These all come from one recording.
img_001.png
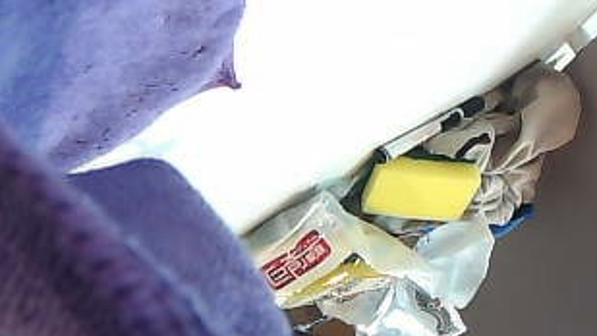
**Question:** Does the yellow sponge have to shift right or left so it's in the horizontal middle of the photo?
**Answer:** left

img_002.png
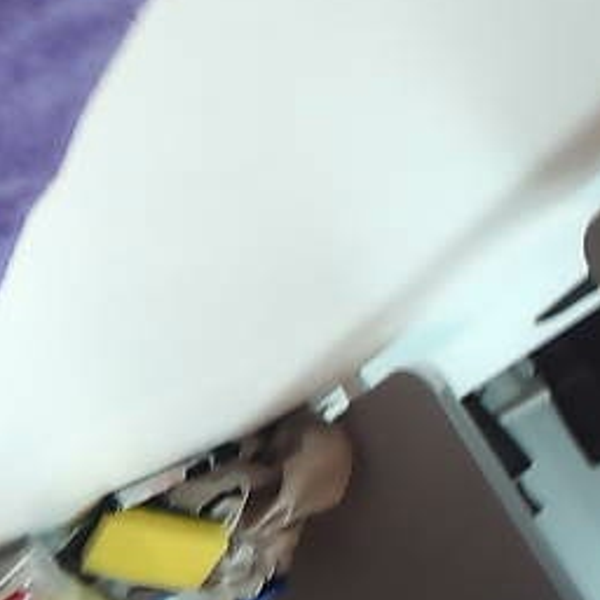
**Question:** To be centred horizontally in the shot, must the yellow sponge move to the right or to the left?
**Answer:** right

